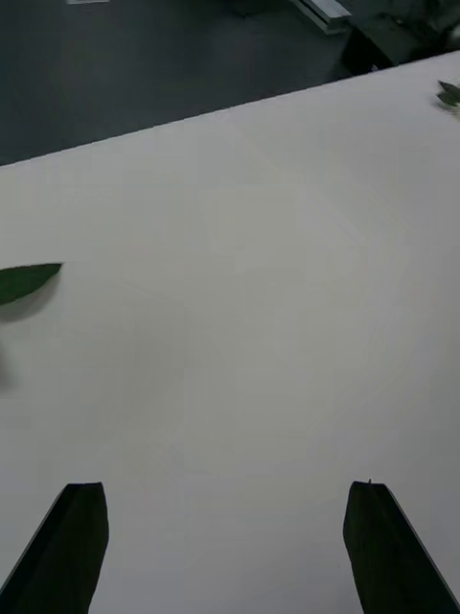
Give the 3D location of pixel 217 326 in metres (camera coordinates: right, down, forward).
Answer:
(-0.010, 0.018, 0.347)

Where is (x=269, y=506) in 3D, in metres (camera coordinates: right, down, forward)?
(0.032, 0.152, 0.284)

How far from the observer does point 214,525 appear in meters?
0.271

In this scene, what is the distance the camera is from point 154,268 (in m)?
0.363

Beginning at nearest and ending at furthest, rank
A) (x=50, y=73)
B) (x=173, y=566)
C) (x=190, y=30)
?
(x=173, y=566), (x=50, y=73), (x=190, y=30)

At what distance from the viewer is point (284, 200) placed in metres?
0.443

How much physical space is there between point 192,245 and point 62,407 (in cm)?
19.3

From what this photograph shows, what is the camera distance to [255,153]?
0.471 m

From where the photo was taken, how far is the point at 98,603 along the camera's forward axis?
0.237 meters

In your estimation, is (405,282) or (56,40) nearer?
(405,282)

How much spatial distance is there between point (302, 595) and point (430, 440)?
0.172 meters

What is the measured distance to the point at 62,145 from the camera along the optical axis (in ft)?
4.846

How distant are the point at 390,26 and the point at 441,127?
209.4cm

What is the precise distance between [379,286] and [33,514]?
0.374 meters

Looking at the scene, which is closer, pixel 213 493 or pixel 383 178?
pixel 213 493

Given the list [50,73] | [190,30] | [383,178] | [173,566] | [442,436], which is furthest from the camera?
[190,30]

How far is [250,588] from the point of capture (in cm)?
25.7

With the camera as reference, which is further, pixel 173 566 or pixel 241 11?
pixel 241 11

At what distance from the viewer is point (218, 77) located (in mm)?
1899

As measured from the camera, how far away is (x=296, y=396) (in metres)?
0.331

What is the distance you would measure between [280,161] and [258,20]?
7.755ft

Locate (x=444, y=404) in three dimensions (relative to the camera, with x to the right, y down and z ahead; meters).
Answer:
(0.207, 0.093, 0.357)

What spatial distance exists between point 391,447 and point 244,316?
6.83 inches
